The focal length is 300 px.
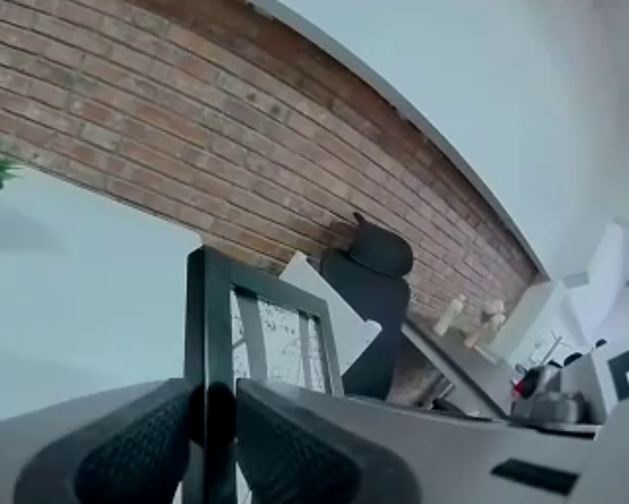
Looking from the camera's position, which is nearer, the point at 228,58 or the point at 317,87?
the point at 228,58

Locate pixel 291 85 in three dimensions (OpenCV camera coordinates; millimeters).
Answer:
(-44, -505, 844)

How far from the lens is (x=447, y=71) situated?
3.111 feet

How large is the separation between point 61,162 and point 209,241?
522 millimetres

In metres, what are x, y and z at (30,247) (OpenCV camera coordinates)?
(-0.445, 0.000, 0.331)

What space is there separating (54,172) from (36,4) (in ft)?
1.599

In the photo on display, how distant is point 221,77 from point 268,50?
168 millimetres

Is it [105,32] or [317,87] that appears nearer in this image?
[105,32]

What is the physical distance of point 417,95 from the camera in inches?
36.46

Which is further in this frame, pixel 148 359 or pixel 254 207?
pixel 254 207

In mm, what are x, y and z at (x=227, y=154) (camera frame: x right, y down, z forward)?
(-249, -294, 834)

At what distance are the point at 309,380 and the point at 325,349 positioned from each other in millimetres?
22

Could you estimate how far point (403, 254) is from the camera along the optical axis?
3.723ft

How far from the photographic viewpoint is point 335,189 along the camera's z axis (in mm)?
1071

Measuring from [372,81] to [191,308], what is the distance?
97.6 centimetres

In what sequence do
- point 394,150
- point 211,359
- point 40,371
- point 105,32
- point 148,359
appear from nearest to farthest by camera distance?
1. point 211,359
2. point 40,371
3. point 148,359
4. point 105,32
5. point 394,150

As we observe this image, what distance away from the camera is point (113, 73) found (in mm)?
582

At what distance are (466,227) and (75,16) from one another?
1792 millimetres

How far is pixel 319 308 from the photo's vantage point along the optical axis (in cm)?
17.3

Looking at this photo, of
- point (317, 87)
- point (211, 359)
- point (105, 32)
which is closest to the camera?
point (211, 359)

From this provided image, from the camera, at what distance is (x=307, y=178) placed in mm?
998

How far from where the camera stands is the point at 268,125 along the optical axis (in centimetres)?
85.9

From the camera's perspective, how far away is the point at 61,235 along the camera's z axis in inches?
16.40
